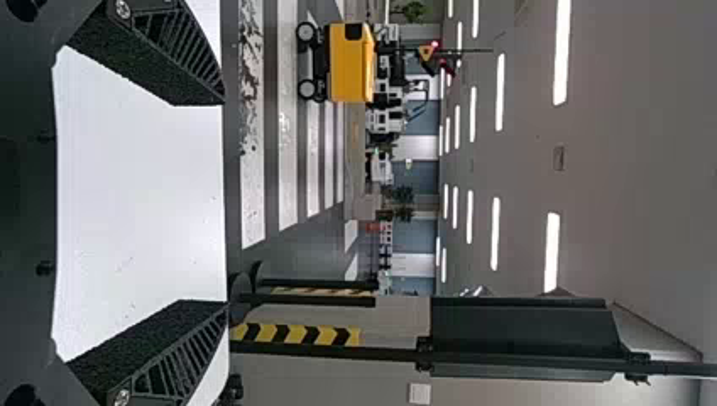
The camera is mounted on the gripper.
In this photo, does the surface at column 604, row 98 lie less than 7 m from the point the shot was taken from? Yes
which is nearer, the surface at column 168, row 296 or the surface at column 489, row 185 The surface at column 168, row 296
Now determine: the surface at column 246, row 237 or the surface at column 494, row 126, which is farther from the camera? The surface at column 494, row 126
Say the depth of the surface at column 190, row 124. 0.50 m
